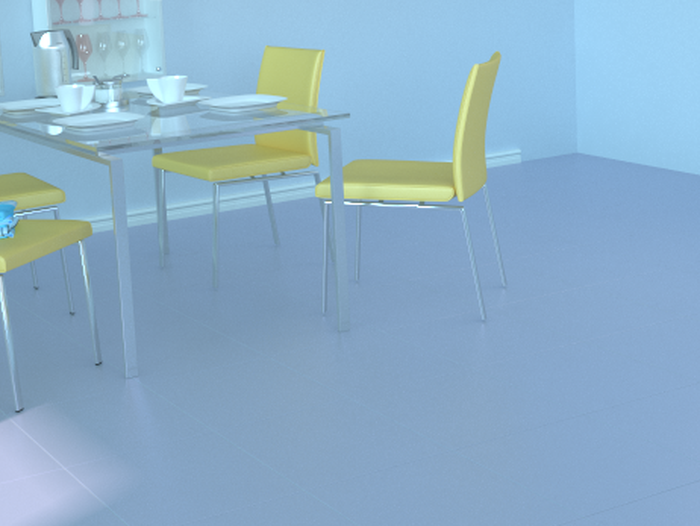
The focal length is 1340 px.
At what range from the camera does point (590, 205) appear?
514 cm

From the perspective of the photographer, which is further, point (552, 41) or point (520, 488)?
point (552, 41)

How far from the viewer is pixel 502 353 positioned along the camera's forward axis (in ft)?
11.4

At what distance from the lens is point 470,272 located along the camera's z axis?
167 inches

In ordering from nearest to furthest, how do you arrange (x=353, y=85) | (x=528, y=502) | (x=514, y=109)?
(x=528, y=502), (x=353, y=85), (x=514, y=109)

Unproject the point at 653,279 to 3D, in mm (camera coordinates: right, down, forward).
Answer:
(886, 43, 4093)

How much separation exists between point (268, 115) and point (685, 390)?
126cm

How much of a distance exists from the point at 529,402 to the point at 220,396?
71 cm

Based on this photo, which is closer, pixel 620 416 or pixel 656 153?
pixel 620 416

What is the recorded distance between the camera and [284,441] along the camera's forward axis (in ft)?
9.60

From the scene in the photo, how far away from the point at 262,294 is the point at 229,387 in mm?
830

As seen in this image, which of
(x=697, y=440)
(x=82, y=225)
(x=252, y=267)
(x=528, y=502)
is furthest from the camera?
(x=252, y=267)

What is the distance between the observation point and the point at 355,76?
5.55m

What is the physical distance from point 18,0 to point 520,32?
91.2 inches

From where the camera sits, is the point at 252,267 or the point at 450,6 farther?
the point at 450,6

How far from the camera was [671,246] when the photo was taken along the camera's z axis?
4481 mm

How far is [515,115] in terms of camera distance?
6038 millimetres

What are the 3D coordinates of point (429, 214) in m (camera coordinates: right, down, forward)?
(0.30, -0.18, 5.10)

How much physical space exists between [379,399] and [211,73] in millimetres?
2355

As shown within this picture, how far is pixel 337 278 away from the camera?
12.0 ft

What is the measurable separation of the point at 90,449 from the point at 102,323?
97cm

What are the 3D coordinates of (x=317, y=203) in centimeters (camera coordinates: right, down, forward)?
(-13, -24, 538)

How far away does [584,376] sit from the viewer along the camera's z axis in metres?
3.28
